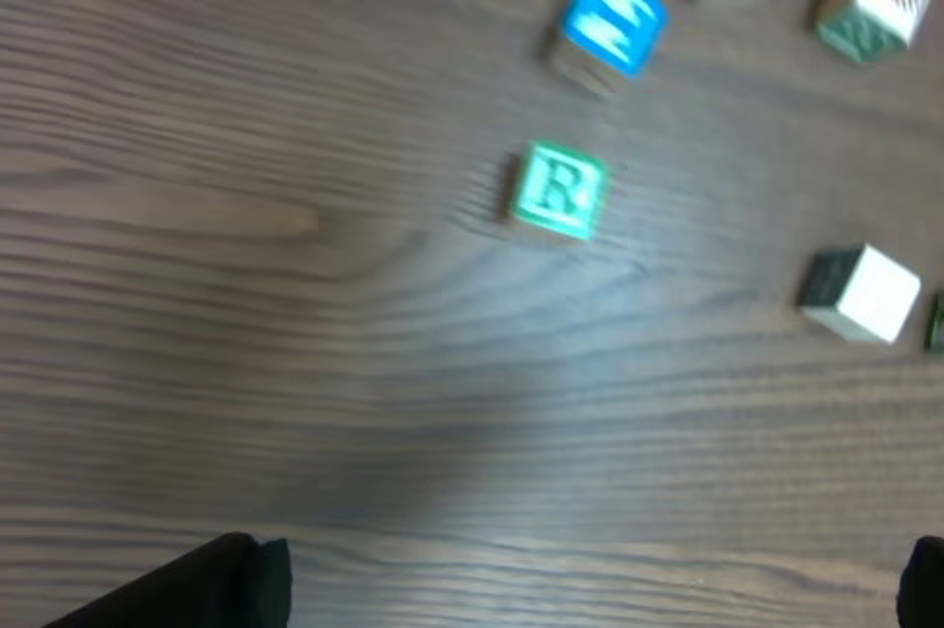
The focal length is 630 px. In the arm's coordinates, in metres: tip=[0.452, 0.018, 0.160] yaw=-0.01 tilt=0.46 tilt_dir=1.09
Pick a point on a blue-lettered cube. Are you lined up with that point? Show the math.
Blue-lettered cube: pixel (611, 28)
Where the gripper would land: (475, 413)
Offset right in the image ≈ 0.046 m
Offset up in the image ≈ 0.142 m
Image right, in the arm's axes = (cos(yaw), sin(yaw)) = (cos(-0.01), sin(-0.01)) = (1.000, -0.010)
Image up, in the arm's axes = (-sin(yaw), cos(yaw)) = (0.010, 1.000)
Move = offset right × image right + offset up × image up = 0.046 × (1.000, -0.010) + 0.142 × (0.010, 1.000) = (0.047, 0.142) m
New position = tip + move = (0.452, 0.018) + (0.047, 0.142) = (0.499, 0.160) m
Length of the move = √(0.047² + 0.142²) = 0.150 m
Lined up (within 0.02 m)? 0.150 ≥ 0.02, so no
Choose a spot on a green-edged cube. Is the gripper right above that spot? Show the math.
Green-edged cube: pixel (563, 175)
Where the gripper would land: (475, 413)
Offset right in the image ≈ 0.029 m
Offset up in the image ≈ 0.090 m
Image right, in the arm's axes = (cos(yaw), sin(yaw)) = (cos(-0.01), sin(-0.01)) = (1.000, -0.010)
Image up, in the arm's axes = (-sin(yaw), cos(yaw)) = (0.010, 1.000)
Move = offset right × image right + offset up × image up = 0.029 × (1.000, -0.010) + 0.090 × (0.010, 1.000) = (0.030, 0.090) m
New position = tip + move = (0.452, 0.018) + (0.030, 0.090) = (0.482, 0.108) m
Length of the move = √(0.030² + 0.090²) = 0.095 m
Lined up (within 0.02 m)? 0.095 ≥ 0.02, so no
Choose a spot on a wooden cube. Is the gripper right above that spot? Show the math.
Wooden cube: pixel (861, 291)
Where the gripper would land: (475, 413)
Offset right in the image ≈ 0.155 m
Offset up in the image ≈ 0.051 m
Image right, in the arm's axes = (cos(yaw), sin(yaw)) = (cos(-0.01), sin(-0.01)) = (1.000, -0.010)
Image up, in the arm's axes = (-sin(yaw), cos(yaw)) = (0.010, 1.000)
Move = offset right × image right + offset up × image up = 0.155 × (1.000, -0.010) + 0.051 × (0.010, 1.000) = (0.156, 0.049) m
New position = tip + move = (0.452, 0.018) + (0.156, 0.049) = (0.608, 0.067) m
Length of the move = √(0.156² + 0.049²) = 0.164 m
Lined up (within 0.02 m)? 0.164 ≥ 0.02, so no
